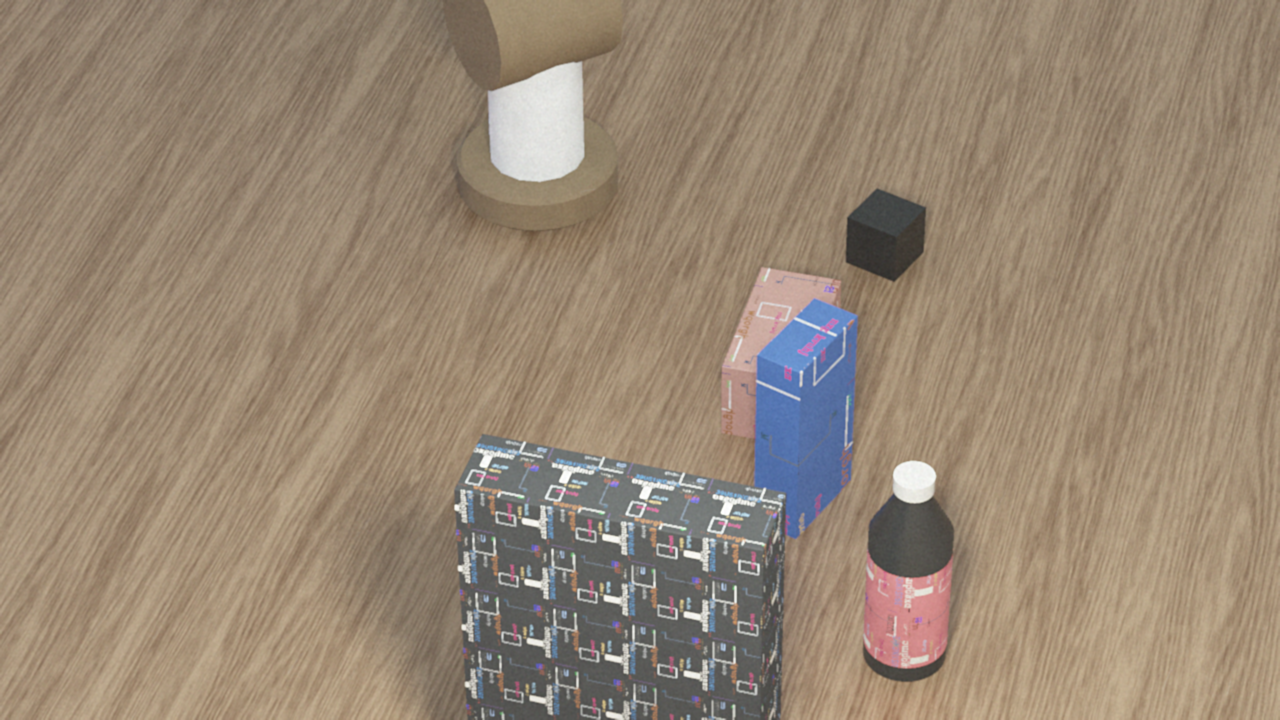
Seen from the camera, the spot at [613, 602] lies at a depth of eight feet.
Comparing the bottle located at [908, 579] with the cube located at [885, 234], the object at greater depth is the cube.
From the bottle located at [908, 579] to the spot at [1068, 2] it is three feet.
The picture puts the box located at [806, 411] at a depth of nine feet.
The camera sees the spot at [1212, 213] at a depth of ten feet.
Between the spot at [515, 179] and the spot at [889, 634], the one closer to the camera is the spot at [889, 634].
